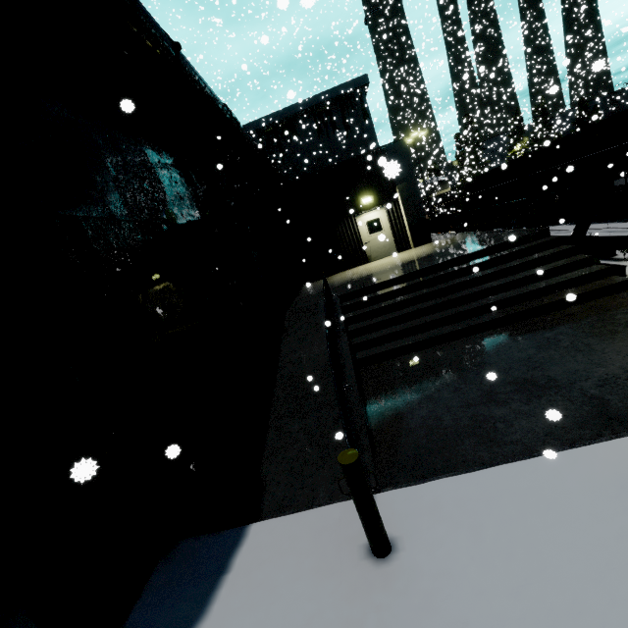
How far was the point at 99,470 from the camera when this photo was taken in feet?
12.2

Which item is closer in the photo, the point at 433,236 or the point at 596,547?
the point at 596,547

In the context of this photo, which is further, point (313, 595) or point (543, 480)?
point (543, 480)

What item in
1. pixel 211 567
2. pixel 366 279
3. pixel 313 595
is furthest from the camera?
pixel 366 279

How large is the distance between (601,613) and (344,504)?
7.88 feet

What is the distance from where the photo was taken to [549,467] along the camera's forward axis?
3.52m

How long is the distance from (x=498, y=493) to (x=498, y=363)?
3.16 meters

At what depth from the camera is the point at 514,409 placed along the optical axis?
4.69 meters

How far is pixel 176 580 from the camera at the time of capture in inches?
148

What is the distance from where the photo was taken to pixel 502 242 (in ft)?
30.9

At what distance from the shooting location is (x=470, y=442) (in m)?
4.37

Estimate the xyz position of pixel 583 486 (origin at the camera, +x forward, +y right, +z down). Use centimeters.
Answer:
(321, 275, 176)

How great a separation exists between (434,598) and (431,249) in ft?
40.3

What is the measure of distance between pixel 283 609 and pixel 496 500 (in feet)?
7.98

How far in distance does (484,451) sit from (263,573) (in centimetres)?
306

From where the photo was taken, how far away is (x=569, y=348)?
18.7 ft

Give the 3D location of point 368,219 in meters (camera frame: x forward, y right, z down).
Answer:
(15.81, 2.74, -4.77)

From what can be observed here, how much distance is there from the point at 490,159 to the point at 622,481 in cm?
9127

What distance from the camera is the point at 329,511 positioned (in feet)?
12.9

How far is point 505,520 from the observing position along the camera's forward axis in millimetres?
3131

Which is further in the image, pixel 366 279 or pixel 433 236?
pixel 433 236

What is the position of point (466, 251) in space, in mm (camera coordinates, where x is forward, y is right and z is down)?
(9945, 4833, -1974)

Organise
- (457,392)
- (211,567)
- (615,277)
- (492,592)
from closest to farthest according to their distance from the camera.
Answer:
(492,592) < (211,567) < (457,392) < (615,277)
